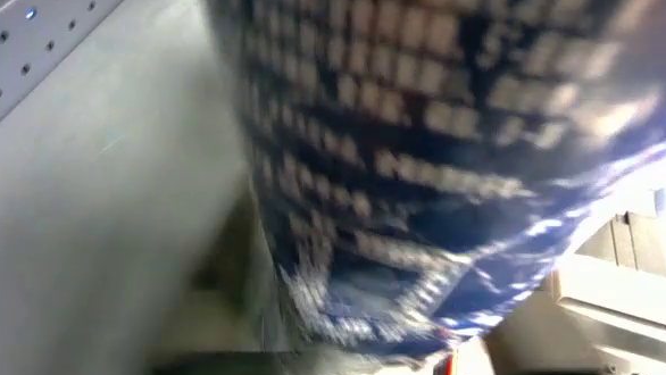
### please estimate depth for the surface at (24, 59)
243 millimetres

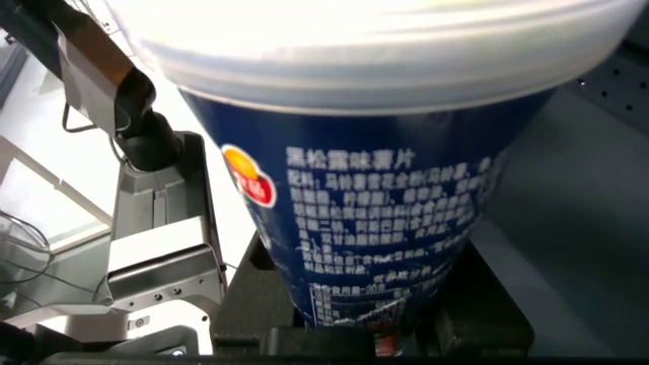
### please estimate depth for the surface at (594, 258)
249 millimetres

